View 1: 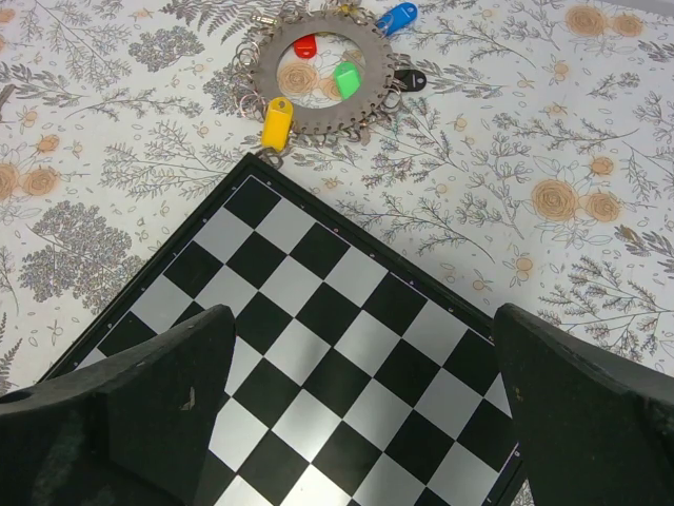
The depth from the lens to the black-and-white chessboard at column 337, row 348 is 33.3 cm.
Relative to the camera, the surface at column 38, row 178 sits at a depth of 42.6 cm.
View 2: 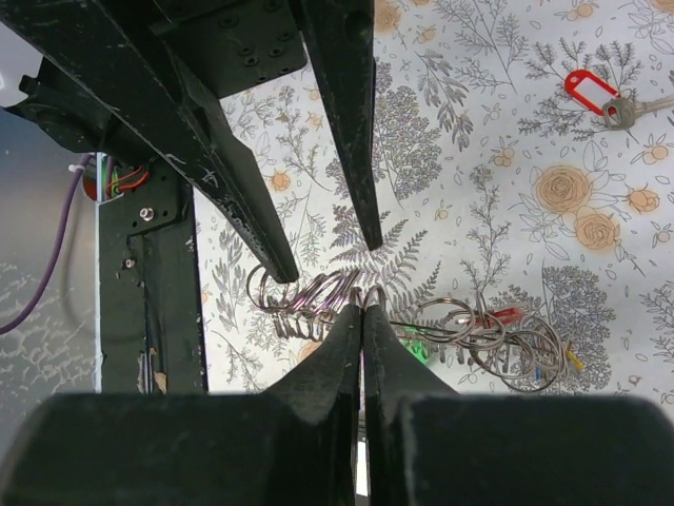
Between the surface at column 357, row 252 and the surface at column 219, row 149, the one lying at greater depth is the surface at column 357, row 252.
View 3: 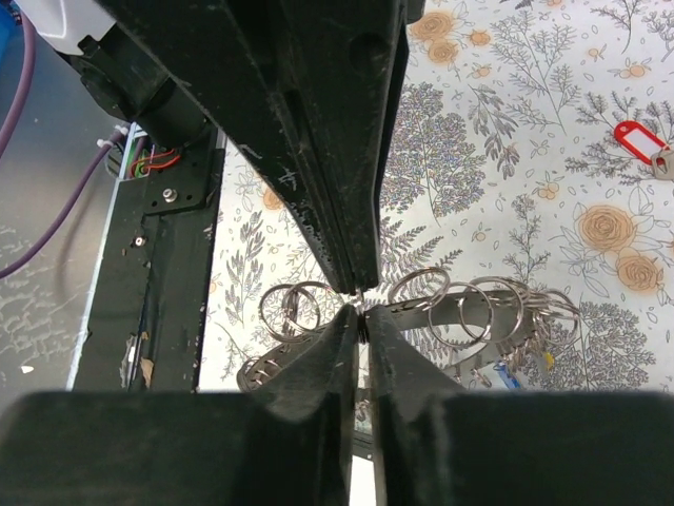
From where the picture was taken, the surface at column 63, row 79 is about 62.7 cm away.
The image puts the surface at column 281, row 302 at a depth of 38.7 cm.
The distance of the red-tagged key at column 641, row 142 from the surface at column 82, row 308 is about 51.9 cm.
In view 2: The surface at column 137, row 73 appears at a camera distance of 11.7 cm.
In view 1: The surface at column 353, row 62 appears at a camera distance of 44.1 cm.
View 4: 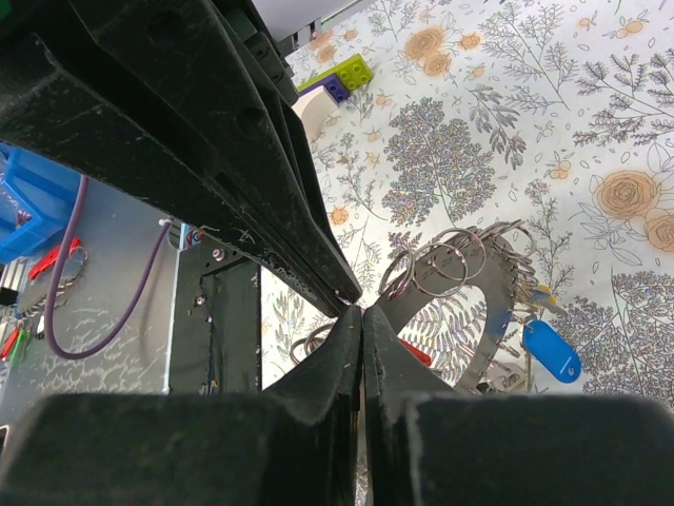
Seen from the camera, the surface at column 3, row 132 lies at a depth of 9.6 cm.
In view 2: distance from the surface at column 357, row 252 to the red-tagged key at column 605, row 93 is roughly 23.3 cm
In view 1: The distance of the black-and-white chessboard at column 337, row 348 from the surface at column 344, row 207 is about 12.4 cm.
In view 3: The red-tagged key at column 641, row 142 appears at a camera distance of 35.0 cm.
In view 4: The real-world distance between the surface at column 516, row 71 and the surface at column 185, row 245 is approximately 41.7 cm.
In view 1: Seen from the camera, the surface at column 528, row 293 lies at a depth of 35.4 cm.
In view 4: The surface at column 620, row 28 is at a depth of 36.8 cm.
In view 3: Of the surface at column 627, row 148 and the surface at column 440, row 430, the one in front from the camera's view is the surface at column 440, row 430.
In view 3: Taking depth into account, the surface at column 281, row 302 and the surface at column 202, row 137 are 21.3 cm apart.
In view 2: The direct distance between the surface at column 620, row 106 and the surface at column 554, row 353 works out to 19.4 cm.
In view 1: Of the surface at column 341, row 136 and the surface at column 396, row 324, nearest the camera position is the surface at column 396, row 324.
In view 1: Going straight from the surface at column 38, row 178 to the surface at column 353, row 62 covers 30.9 cm.
